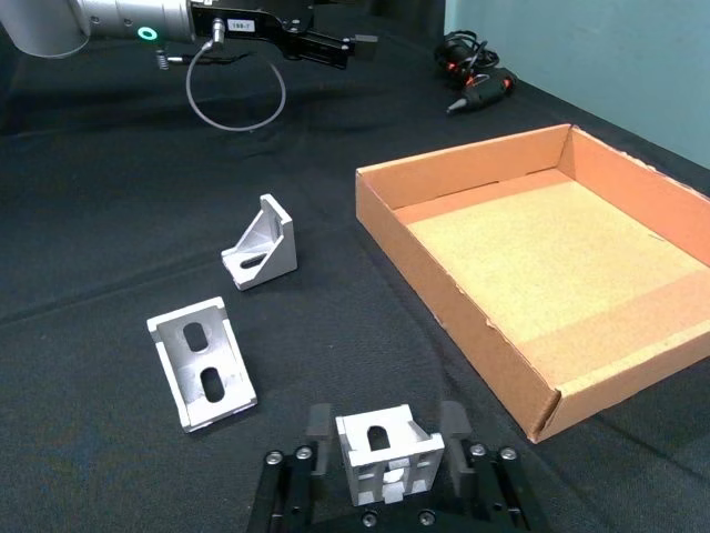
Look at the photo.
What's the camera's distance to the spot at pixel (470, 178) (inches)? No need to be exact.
14 in
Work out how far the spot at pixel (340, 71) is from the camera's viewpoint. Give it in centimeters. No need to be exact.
57 cm
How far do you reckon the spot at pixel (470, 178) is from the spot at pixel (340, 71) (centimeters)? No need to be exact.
31 cm
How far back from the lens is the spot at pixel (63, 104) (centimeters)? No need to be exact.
47 cm
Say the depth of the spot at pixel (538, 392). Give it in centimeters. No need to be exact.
19 cm
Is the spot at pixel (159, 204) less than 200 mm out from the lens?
no
